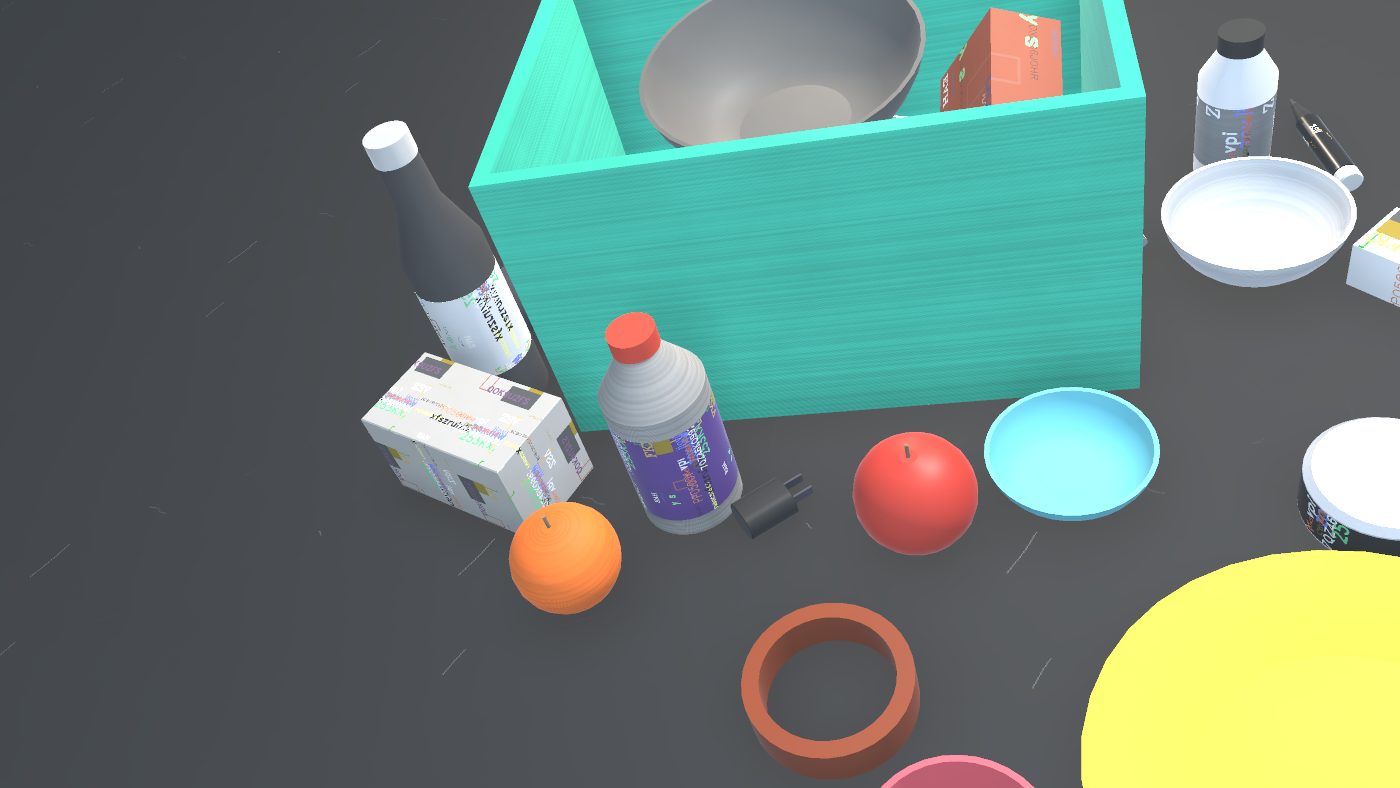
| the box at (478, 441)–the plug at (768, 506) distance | 19.1 centimeters. |
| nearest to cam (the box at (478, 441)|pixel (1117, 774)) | Pixel (1117, 774). |
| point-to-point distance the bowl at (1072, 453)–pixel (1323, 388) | 15.7 centimeters. |
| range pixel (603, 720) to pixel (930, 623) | 19.7 centimeters. |
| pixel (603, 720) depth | 70.5 centimeters. |
